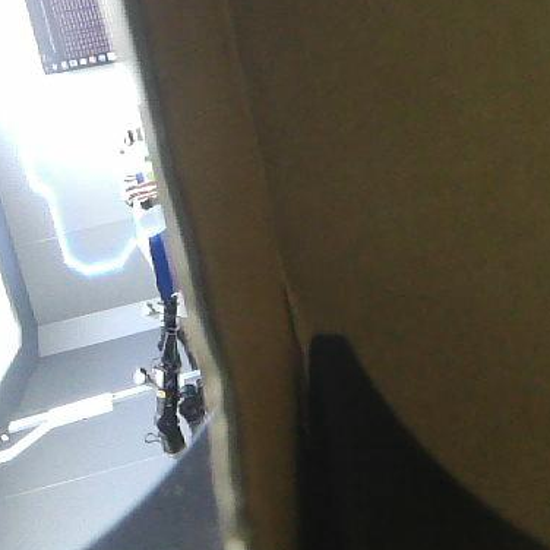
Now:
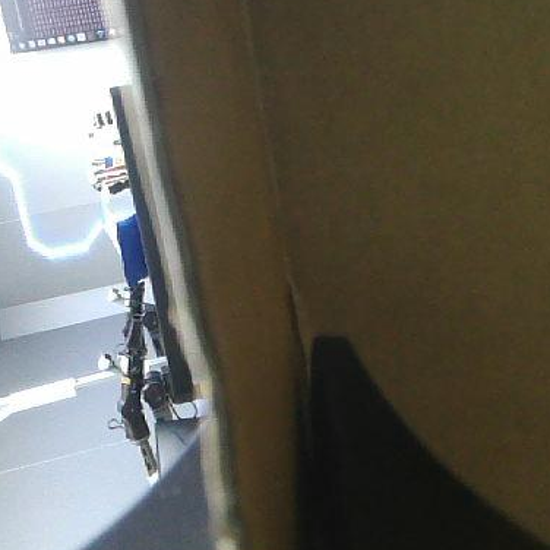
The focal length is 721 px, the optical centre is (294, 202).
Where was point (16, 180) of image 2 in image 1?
[52, 199]
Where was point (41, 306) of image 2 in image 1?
[79, 322]
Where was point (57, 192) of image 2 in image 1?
[92, 209]
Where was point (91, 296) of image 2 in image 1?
[126, 311]
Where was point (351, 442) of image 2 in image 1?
on the gripper
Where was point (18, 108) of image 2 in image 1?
[51, 128]
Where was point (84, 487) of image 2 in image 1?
[124, 502]
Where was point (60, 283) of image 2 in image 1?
[97, 298]
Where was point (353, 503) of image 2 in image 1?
on the gripper
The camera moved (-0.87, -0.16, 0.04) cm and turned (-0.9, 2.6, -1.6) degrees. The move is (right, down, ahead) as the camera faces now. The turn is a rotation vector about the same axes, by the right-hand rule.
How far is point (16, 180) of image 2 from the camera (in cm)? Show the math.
Match in image 1: (52, 199)
Lens distortion: small
Without the rotation = (52, 199) rotated by (0.9, -2.6, 1.6) degrees = (15, 180)
Disparity in x = 15 − 16 = -1 px, too small to triangulate
Depth by eye ≈ 348.3 cm
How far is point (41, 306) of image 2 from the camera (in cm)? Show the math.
Match in image 1: (79, 322)
Lens distortion: small
Without the rotation = (79, 322) rotated by (0.9, -2.6, 1.6) degrees = (40, 306)
Disparity in x = 40 − 41 = -1 px, too small to triangulate
Depth by eye ≈ 370.5 cm
